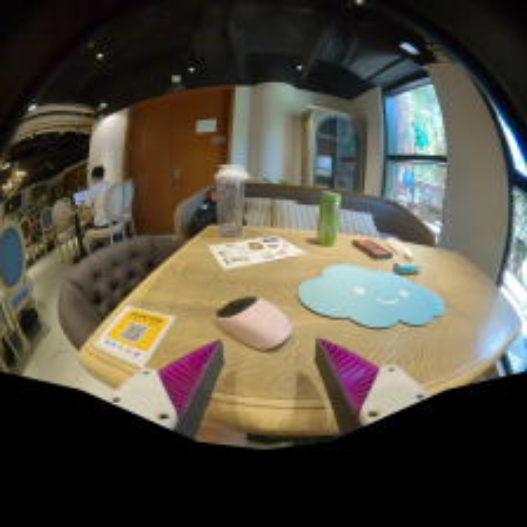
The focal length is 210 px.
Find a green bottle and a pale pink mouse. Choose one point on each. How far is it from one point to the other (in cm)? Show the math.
Green bottle: at (325, 219), depth ≈ 55.2 cm
Pale pink mouse: at (255, 321), depth ≈ 24.0 cm
Difference in the image plane ≈ 26.5 cm
Depth difference = 55.2 - 24.0 = 31.2 cm
Total distance = √(difference in the image plane² + depth difference²) = √(26.5² + 31.2²) = 40.9 cm
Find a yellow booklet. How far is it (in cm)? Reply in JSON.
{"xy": [135, 335], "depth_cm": 22.8}
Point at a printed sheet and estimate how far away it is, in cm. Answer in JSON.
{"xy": [255, 250], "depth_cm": 52.1}
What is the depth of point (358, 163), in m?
2.516
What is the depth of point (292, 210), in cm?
140.5
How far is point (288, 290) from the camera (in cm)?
35.5
